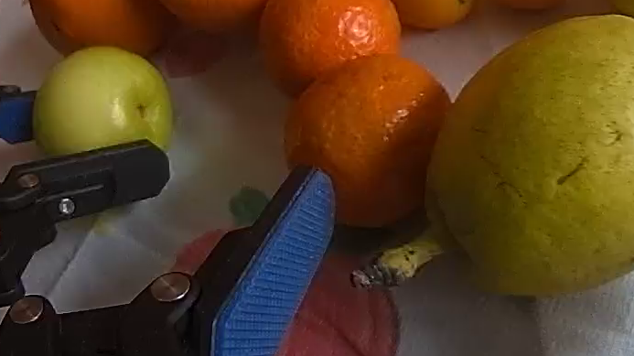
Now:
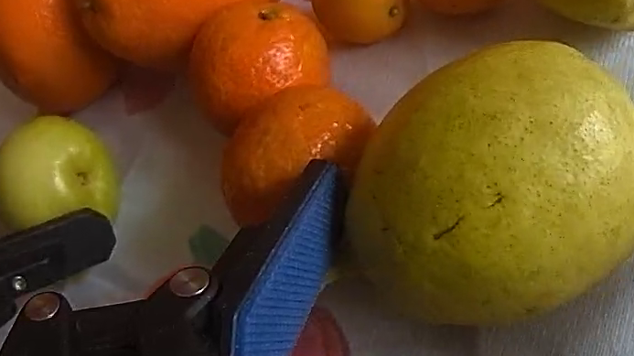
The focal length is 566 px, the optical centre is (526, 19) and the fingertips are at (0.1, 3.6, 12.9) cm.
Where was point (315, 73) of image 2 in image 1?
[391, 46]
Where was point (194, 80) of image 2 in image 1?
[266, 37]
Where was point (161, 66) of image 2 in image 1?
[220, 29]
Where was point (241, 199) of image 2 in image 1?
[302, 158]
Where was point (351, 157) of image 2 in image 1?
[428, 130]
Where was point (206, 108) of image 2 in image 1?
[277, 64]
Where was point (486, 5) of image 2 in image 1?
[552, 1]
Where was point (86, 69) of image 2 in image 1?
[135, 26]
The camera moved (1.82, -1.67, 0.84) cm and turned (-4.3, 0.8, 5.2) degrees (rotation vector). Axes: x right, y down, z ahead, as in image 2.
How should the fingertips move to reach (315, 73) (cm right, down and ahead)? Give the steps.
In image 1: (391, 46)
Lens distortion: too large to triangulate
Estimated depth ≈ 15.8 cm
Right of the camera ≈ -6.2 cm
Down from the camera ≈ 1.6 cm
Offset = (right, down, depth) - fingertips = (-6.2, 1.6, 15.8) - (0.1, 3.6, 12.9) = (-6.3, -2.0, 2.9) cm
If I closed now, would that point be between the fingertips? no
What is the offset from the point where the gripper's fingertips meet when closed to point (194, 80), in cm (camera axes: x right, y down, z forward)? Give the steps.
In image 1: (266, 37)
Lens distortion: too large to triangulate
Estimated depth ≈ 15.0 cm
Right of the camera ≈ -10.1 cm
Down from the camera ≈ 1.9 cm
Offset = (right, down, depth) - fingertips = (-10.1, 1.9, 15.0) - (0.1, 3.6, 12.9) = (-10.2, -1.7, 2.1) cm
If I closed now, would that point be between the fingertips? no
